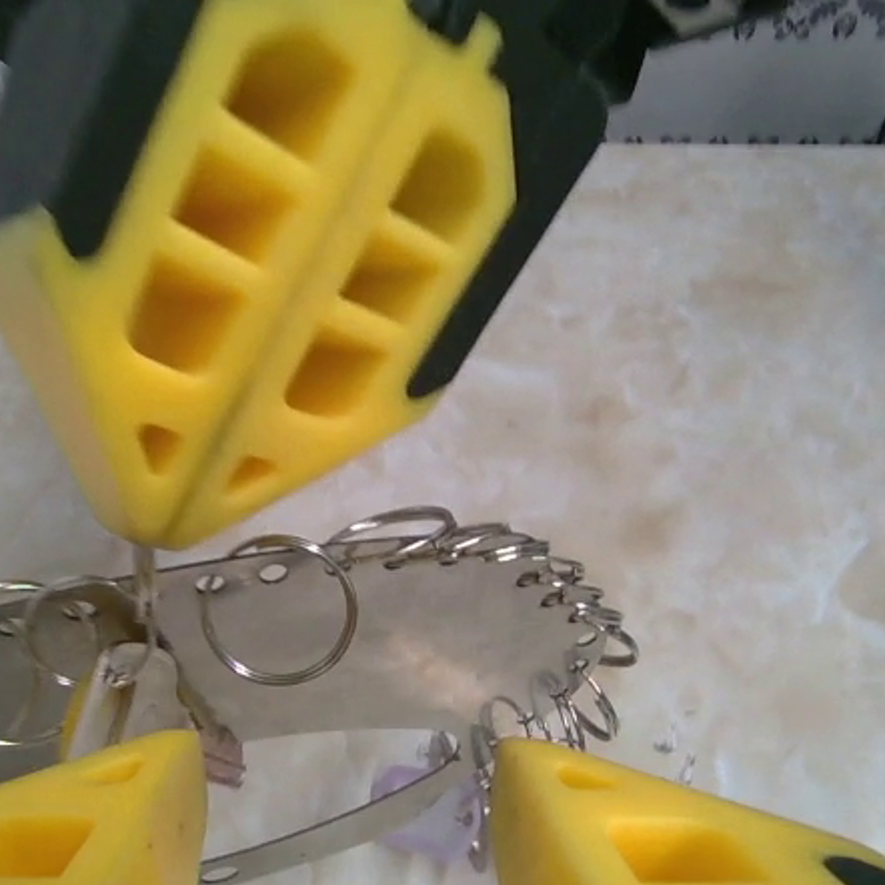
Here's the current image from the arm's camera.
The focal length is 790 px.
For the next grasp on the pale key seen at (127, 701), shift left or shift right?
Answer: Left.
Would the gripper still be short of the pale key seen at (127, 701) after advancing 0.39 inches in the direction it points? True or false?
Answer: True.
